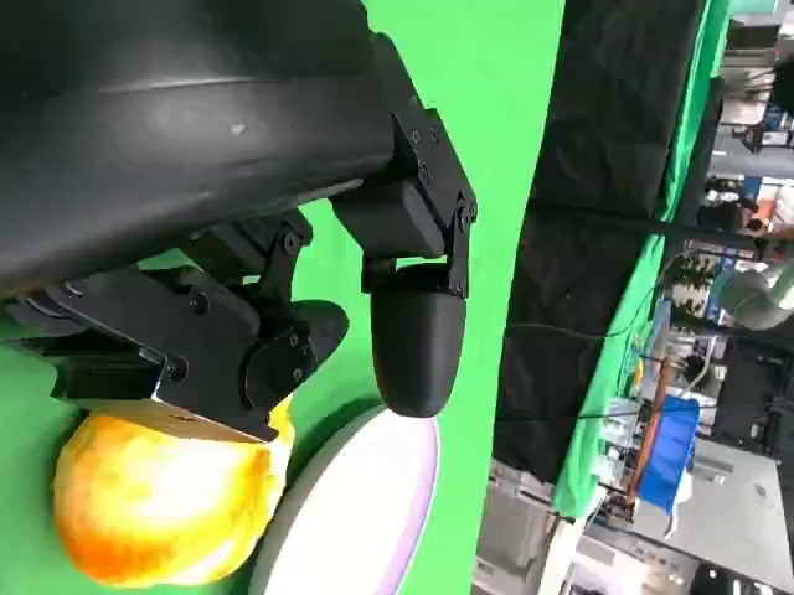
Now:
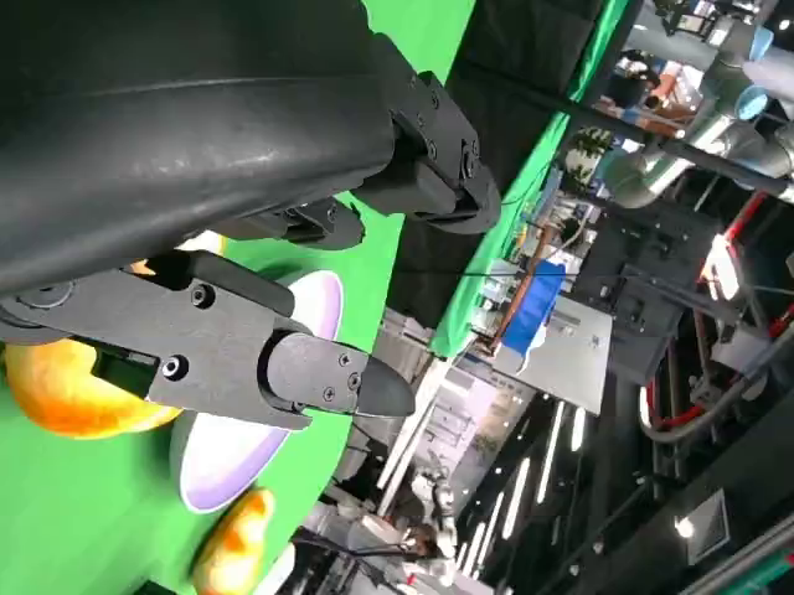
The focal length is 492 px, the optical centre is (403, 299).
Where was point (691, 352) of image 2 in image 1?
out of view
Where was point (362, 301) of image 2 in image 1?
[465, 447]
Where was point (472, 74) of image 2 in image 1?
[550, 214]
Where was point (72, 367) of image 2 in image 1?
[114, 489]
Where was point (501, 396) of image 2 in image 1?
[653, 574]
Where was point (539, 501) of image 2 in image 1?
out of view
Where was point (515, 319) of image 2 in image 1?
[649, 466]
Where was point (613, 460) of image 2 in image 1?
out of view
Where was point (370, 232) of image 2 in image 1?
[465, 366]
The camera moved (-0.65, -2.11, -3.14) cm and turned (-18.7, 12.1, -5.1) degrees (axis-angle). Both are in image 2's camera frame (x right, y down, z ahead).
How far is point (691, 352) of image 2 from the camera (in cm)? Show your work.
In image 1: out of view, so can't triangulate
Estimated depth: about 520.4 cm
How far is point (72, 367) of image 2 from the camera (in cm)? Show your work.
In image 1: (114, 489)
Lens distortion: small
Corrected for the turn = (114, 489) rotated by (18.7, -12.1, 5.1) degrees = (-32, 302)
Parallax in x = -32 - 72 = -104 px
Pixels from centre = -32 - 403 = -435 px
Depth = (focal length * move right - pixels from centre * move ahead) / parallax = (492 * (-0.65) - (-435) * (-3.14)) / (-104) = (-319.8 - 1365.9) / (-104) = -1685.7 / (-104) = 16.2 cm
